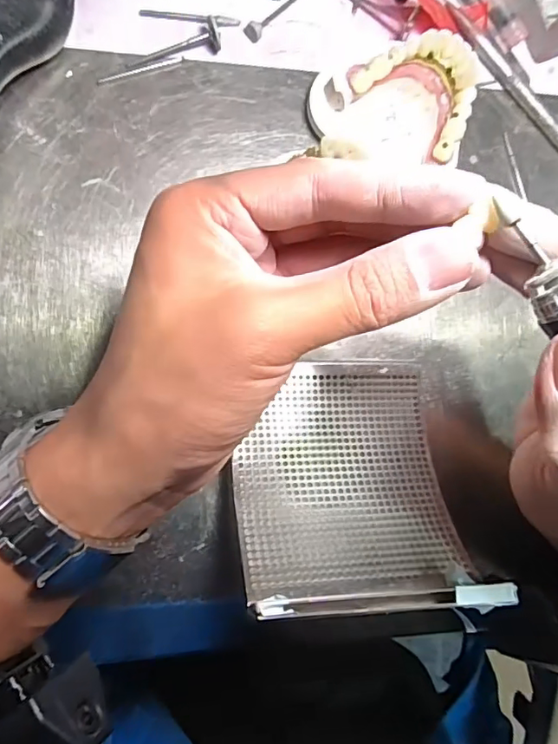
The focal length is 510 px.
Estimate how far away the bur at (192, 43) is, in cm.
24.7
